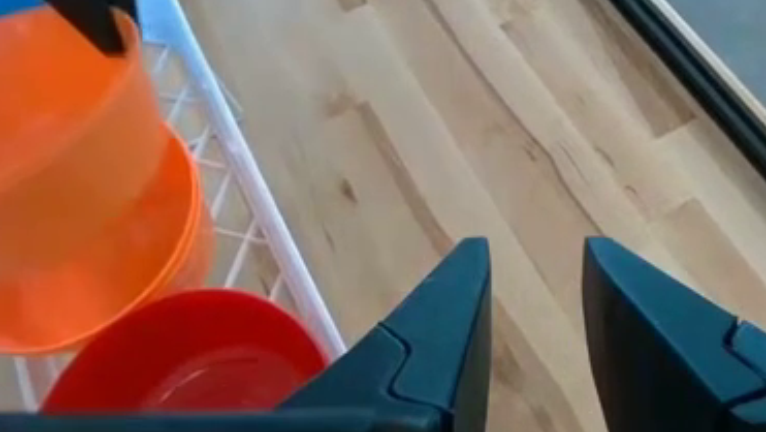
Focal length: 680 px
If a marble started at the red mini bowl at [211, 352] and rolled straight toward the right edge of the photo, would it cross the photo's centre line?
=> Yes
If the orange bowl at [38, 315] must end up exactly halfway across the photo, which way does it travel, left or right?
=> Right
